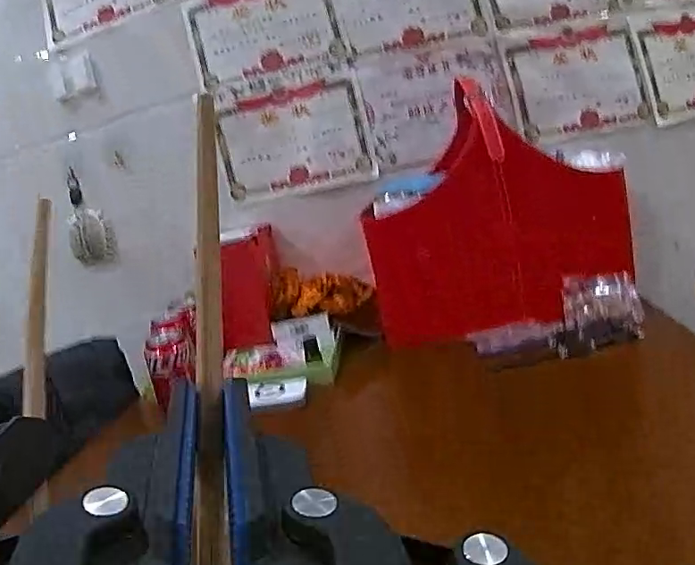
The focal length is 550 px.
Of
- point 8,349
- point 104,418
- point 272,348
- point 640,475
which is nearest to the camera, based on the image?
point 640,475

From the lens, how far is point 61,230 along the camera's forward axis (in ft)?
3.46

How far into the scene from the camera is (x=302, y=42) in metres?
0.92

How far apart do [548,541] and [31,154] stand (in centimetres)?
115.2

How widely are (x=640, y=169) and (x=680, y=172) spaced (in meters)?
0.10

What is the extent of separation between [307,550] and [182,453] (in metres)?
0.03

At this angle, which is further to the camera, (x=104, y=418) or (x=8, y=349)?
(x=8, y=349)

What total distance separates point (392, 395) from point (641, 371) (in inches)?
12.63

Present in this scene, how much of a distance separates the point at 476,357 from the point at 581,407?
0.21 meters

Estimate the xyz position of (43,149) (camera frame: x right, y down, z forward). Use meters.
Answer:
(-0.632, -0.283, 1.011)

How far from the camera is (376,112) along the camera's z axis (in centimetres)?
94.1

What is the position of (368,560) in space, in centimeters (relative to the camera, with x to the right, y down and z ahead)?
(0.5, 3.7, 6.8)

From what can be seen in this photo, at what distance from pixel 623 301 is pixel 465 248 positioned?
25.2cm

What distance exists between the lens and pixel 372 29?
90.3 cm

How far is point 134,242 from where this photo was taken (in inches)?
41.14

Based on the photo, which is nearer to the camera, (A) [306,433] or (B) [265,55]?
(A) [306,433]

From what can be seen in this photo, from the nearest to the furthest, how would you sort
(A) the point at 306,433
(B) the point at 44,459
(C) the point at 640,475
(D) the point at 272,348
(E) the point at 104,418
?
(B) the point at 44,459 < (C) the point at 640,475 < (A) the point at 306,433 < (E) the point at 104,418 < (D) the point at 272,348

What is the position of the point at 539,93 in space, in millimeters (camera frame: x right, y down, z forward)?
(356, -323, 904)

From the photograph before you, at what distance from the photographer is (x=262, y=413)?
707 mm

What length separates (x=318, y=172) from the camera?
3.208 ft

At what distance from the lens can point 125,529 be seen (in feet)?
0.22

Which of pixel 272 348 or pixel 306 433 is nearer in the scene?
pixel 306 433

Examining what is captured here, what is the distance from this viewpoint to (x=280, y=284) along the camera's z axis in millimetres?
963
